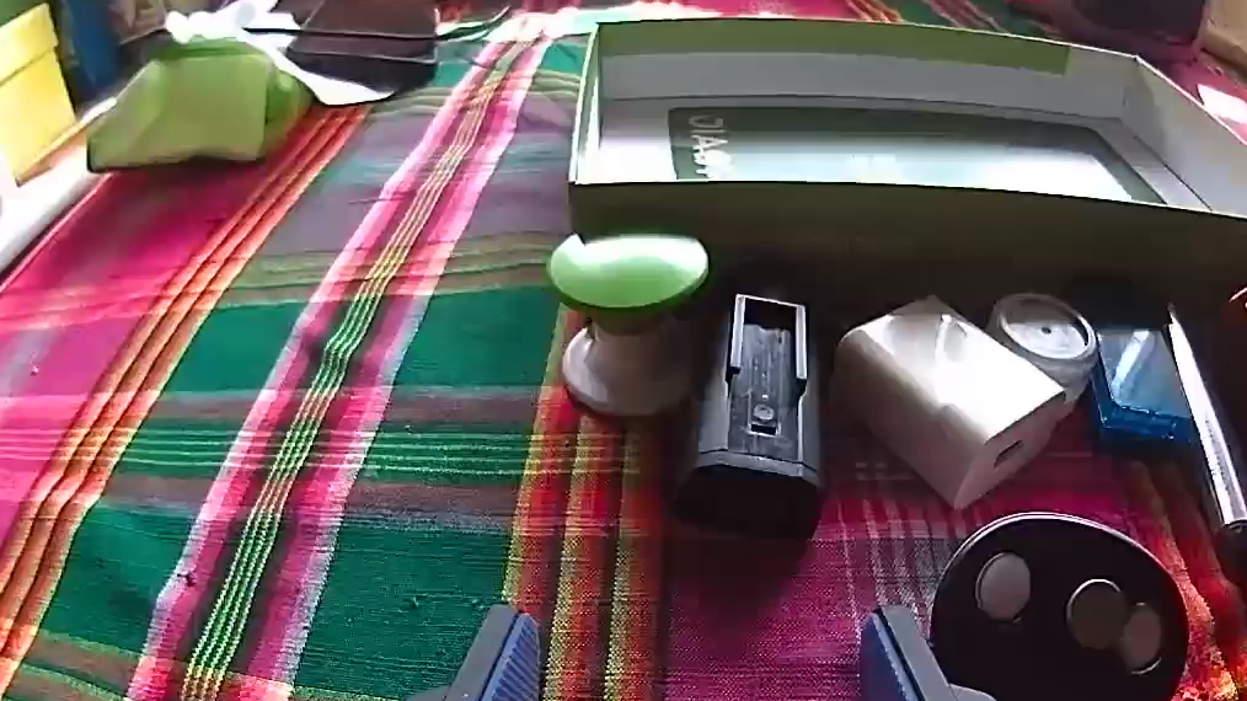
### Which way would you flick the white plug-in charger cube @ x=952, y=395, left or right from the camera's view, to widen its gap to the green-capped white knob?
Right.

### The black battery pack is not as close as the white plug-in charger cube @ x=952, y=395 to which side edge of the photo, right or left?
Right.

